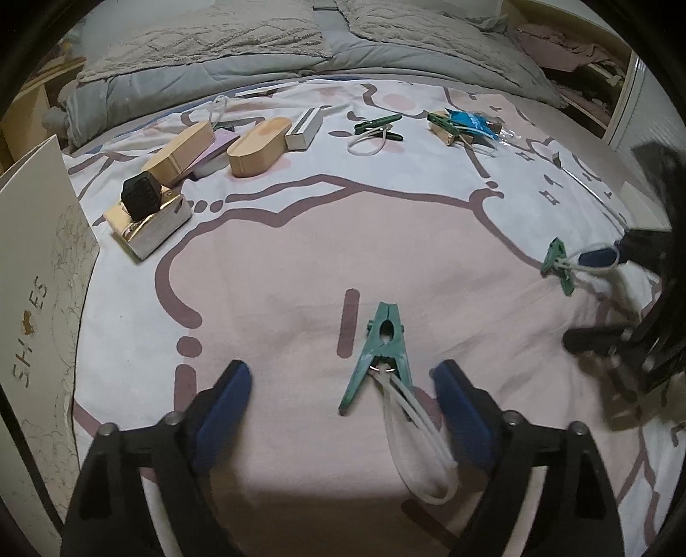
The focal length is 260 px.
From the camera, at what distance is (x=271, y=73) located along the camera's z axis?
1.526 ft

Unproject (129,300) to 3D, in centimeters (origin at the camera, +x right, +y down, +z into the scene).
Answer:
(-13.5, 0.4, 12.9)

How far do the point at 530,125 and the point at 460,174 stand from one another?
40.9cm

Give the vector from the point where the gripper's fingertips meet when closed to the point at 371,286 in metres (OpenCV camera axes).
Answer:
(0.016, -0.038, 0.006)

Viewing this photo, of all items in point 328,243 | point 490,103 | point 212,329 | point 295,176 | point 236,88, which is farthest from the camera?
point 236,88

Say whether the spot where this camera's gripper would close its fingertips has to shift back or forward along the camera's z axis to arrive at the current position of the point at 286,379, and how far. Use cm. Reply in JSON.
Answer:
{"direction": "back", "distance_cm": 2.0}

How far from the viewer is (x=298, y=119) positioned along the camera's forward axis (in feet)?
0.757

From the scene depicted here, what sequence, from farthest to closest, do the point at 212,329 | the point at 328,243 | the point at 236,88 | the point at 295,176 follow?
the point at 236,88, the point at 295,176, the point at 328,243, the point at 212,329

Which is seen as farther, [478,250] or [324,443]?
[478,250]

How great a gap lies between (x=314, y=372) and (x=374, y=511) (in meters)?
0.067

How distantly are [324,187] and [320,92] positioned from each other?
0.231 m

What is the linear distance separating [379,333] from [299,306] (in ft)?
0.139

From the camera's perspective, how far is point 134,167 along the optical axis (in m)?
0.213

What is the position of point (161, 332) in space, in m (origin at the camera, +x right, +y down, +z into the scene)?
(-0.097, 0.021, 0.118)

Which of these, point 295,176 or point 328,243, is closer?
point 328,243

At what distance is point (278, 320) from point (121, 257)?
144mm

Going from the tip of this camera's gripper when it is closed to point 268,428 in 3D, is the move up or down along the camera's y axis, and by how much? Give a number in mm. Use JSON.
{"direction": "down", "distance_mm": 22}

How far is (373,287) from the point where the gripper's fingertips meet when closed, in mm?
42

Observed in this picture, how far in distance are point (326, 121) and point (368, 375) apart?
27.6cm

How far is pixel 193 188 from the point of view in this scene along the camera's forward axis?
0.192 meters

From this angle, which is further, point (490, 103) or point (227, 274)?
point (490, 103)

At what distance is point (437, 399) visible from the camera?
10.5 centimetres

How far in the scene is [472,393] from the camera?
84 millimetres

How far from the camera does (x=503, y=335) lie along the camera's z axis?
0.121 metres

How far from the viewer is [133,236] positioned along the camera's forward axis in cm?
13.4

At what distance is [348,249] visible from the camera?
151 mm

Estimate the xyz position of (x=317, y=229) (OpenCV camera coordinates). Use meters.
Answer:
(-0.014, -0.040, 0.160)
